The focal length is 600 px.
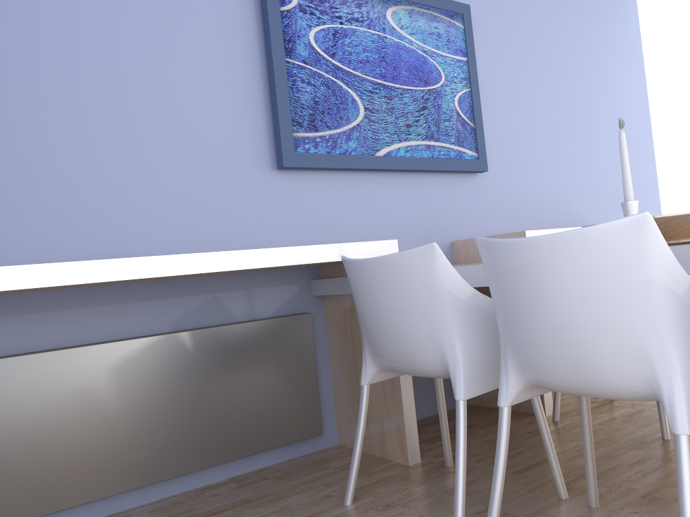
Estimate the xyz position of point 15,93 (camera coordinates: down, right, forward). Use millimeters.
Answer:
(-541, -1083, 1962)

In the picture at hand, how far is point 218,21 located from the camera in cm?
241

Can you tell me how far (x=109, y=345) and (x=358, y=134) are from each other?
1.39 meters

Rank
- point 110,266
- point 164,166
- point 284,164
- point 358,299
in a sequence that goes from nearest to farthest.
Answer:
1. point 110,266
2. point 358,299
3. point 164,166
4. point 284,164

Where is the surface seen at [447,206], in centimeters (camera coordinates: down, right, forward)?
(-27, 53, 308)

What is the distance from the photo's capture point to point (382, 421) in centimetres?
232

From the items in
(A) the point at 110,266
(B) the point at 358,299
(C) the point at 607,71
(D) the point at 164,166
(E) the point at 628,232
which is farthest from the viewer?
(C) the point at 607,71

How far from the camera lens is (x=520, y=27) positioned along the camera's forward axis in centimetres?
356

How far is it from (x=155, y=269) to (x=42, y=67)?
878mm

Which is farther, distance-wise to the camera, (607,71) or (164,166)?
(607,71)

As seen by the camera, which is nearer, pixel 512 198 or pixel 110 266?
pixel 110 266

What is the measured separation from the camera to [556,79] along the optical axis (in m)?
3.72

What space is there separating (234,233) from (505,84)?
194cm

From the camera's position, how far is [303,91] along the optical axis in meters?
2.54

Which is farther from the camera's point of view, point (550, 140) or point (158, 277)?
point (550, 140)

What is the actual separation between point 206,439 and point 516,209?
2142mm

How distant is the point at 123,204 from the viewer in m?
2.14

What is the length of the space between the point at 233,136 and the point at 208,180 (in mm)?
218

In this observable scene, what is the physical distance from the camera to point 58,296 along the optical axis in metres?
1.99

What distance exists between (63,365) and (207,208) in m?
0.77

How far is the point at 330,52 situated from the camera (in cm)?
264

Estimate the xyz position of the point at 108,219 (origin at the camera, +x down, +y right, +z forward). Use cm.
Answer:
(-14, -83, 210)

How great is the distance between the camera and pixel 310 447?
98.4 inches
